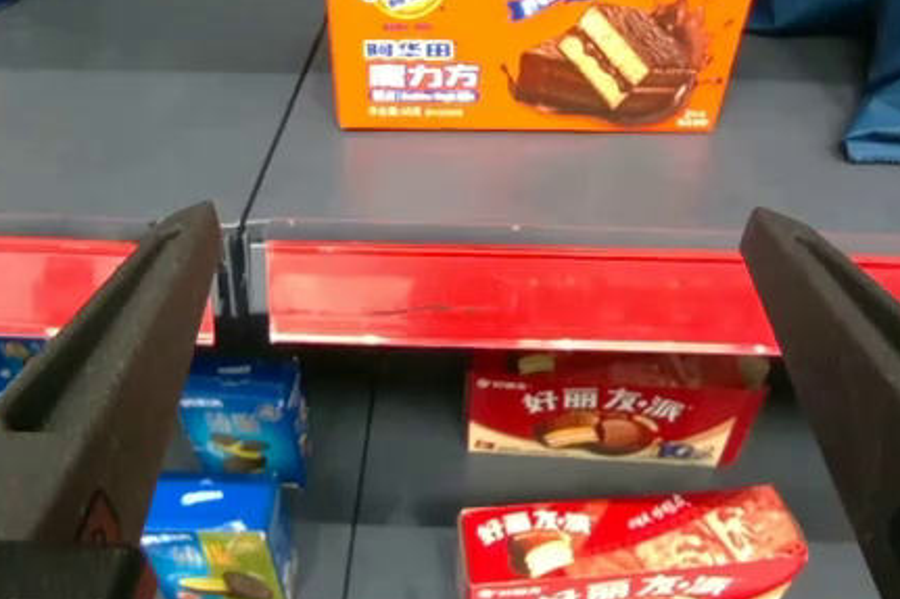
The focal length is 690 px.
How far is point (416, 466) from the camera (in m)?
0.64
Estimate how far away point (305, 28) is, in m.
0.42
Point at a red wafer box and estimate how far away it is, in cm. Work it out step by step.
Position in the image: (679, 552)
Opposite edges: (462, 548), (807, 548)
Span in pixels = 807 - 462 = 345 px
Physical span ≈ 24.2 cm
Distance = focal length · physical span / span in pixels = 690 · 24.2 / 345 = 48.4 cm
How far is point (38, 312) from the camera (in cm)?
27.9
